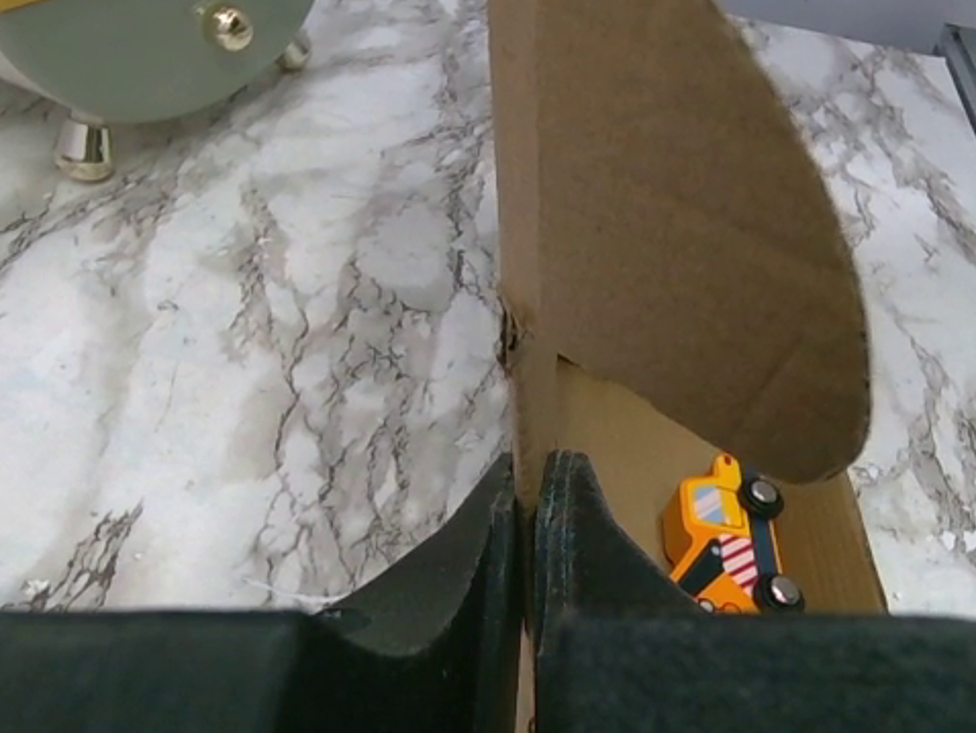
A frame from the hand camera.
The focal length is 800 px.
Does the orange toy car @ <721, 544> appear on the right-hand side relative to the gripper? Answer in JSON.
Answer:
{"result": true}
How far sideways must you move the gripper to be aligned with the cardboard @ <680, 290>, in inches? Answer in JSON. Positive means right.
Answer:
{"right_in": 0.8}
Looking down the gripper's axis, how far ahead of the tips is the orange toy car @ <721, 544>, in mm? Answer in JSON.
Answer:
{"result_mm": 44}
